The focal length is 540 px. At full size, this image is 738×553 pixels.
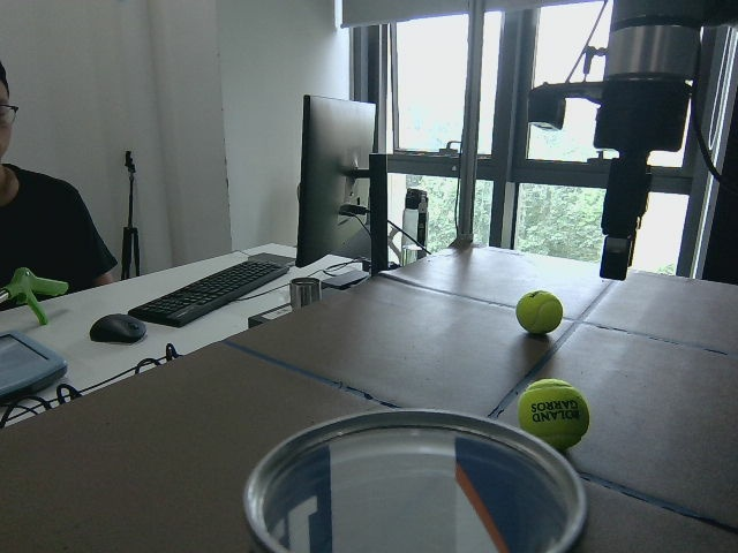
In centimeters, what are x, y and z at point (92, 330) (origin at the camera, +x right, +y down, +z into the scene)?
(-52.8, 9.6, 102.3)

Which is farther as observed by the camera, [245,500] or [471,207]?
[471,207]

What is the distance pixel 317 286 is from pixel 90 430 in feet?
1.669

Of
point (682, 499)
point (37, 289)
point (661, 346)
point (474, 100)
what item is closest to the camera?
point (682, 499)

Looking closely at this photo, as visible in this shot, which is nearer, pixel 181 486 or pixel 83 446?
pixel 181 486

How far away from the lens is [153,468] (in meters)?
0.497

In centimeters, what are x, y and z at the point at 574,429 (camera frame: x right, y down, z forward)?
(19.4, 14.1, 50.6)

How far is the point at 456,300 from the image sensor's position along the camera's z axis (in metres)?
0.975

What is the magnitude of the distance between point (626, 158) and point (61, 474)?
1.861ft

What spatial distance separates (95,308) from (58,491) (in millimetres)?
813

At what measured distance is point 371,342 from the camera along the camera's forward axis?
2.573 ft

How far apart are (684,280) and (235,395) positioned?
95.6cm

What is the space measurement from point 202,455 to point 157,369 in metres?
0.216

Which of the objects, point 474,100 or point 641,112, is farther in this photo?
point 474,100

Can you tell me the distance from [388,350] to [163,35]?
2.131 metres

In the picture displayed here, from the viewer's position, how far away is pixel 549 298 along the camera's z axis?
2.623 feet

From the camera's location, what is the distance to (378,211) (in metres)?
1.246

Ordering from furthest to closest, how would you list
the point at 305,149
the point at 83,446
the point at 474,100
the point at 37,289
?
the point at 474,100 > the point at 37,289 > the point at 305,149 > the point at 83,446

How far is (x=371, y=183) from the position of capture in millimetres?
1230

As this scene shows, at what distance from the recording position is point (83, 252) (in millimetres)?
1401

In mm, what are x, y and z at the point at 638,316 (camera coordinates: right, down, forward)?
(453, 62, 904)

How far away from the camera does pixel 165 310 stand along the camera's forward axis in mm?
1132

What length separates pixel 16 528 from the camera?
0.420m
